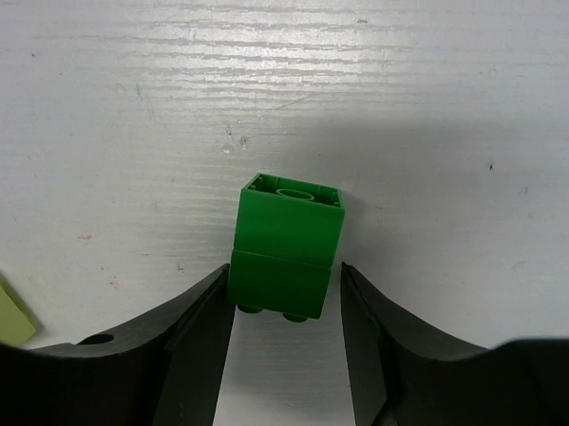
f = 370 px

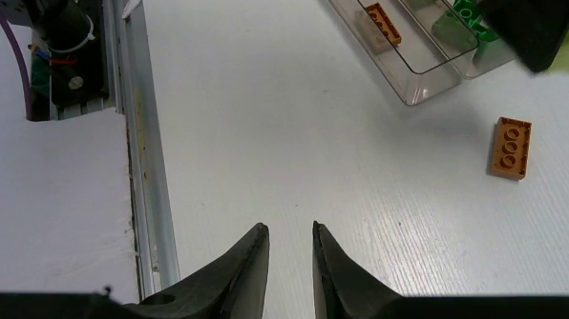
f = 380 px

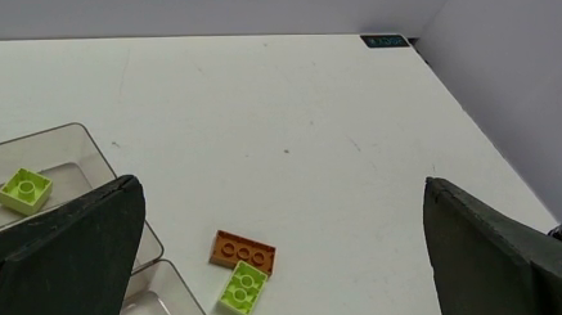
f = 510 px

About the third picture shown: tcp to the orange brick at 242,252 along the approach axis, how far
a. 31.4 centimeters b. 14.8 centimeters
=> b.
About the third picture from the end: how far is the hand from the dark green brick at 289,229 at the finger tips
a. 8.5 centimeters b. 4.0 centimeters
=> b.
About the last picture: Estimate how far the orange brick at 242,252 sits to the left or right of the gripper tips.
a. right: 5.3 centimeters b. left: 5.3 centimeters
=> b.
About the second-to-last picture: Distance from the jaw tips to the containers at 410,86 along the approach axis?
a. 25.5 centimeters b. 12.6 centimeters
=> a.
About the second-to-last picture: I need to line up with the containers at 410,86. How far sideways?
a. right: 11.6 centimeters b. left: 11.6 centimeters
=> a.
